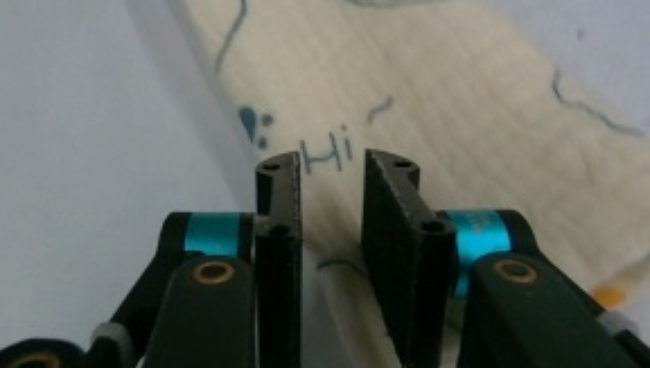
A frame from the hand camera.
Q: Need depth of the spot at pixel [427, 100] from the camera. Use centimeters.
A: Roughly 12 cm.
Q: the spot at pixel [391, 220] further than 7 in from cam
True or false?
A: False.
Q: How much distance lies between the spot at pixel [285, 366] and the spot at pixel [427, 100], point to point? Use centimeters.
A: Roughly 7 cm.
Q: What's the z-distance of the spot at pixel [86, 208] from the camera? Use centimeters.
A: Roughly 14 cm.
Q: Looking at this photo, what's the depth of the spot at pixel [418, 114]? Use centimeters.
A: Roughly 12 cm.
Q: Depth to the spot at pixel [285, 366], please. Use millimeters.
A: Roughly 76 mm.
